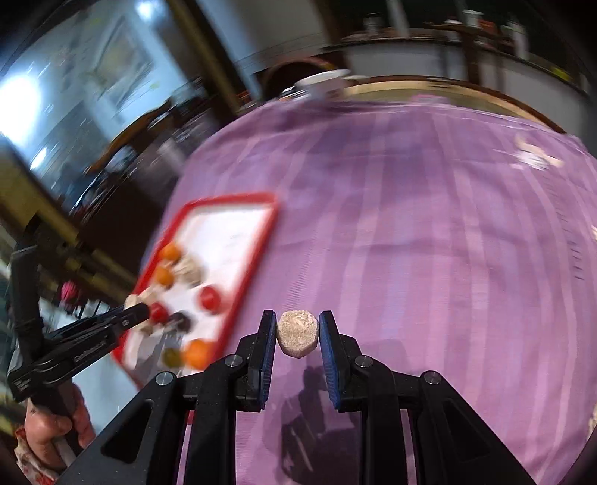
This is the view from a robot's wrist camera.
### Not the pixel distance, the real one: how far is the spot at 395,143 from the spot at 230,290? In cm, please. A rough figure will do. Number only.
33

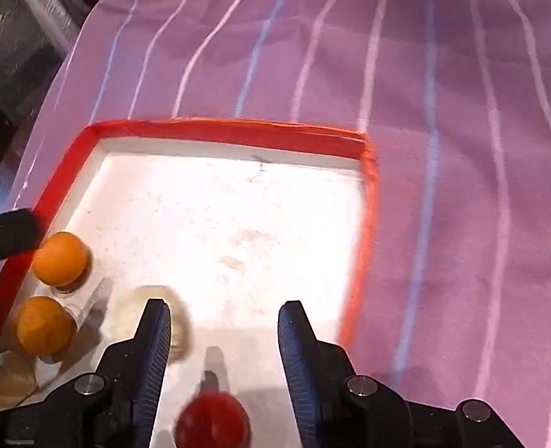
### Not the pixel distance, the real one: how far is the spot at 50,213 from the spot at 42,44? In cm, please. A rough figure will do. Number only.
50

